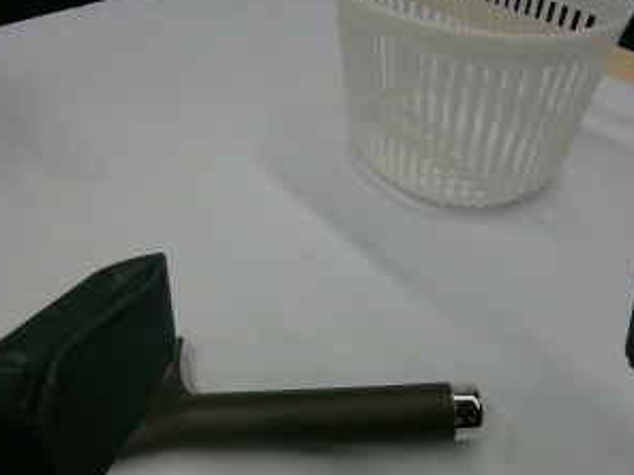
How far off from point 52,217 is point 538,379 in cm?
25.3

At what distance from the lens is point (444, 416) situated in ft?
0.476

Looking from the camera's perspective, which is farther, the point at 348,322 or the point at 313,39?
the point at 313,39

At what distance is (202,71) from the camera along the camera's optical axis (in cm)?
36.7

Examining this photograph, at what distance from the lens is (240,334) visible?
19.9 centimetres

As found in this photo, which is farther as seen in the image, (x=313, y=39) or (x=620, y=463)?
(x=313, y=39)

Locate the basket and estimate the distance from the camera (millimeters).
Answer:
[478, 90], 181 millimeters

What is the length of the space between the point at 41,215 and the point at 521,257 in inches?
9.91

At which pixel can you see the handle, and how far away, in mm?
(335, 411), 151 mm

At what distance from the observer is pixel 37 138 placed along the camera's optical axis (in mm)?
319

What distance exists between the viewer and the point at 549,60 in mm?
167

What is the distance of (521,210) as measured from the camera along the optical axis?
0.232m

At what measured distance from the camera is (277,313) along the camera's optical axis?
8.05 inches

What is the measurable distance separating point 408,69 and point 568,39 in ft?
0.203

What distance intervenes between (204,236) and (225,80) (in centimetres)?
16.4

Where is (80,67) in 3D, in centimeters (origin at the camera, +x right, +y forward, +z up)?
(-18.7, 38.7, 13.5)

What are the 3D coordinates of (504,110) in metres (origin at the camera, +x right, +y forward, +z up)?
(0.078, 0.187, 0.053)

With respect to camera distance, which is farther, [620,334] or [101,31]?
[101,31]

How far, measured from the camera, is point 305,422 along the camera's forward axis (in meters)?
0.152
